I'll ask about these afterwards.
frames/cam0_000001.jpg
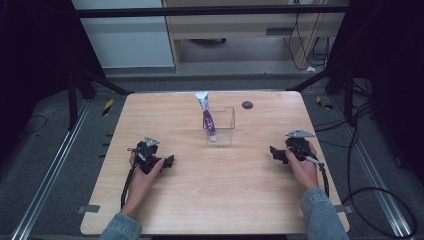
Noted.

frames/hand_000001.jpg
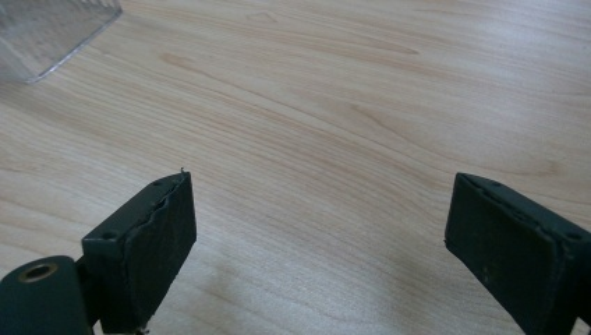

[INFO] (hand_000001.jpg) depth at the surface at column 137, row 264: 6.3 cm
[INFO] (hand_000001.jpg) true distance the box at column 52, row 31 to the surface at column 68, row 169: 8.6 cm
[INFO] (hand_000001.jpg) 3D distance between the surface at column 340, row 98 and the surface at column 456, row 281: 10.1 cm
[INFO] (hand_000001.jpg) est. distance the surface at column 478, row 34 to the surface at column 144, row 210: 22.1 cm
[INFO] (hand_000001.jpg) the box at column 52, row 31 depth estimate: 16.6 cm
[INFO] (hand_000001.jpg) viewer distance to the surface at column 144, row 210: 6.9 cm
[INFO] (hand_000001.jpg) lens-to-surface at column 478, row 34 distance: 19.5 cm
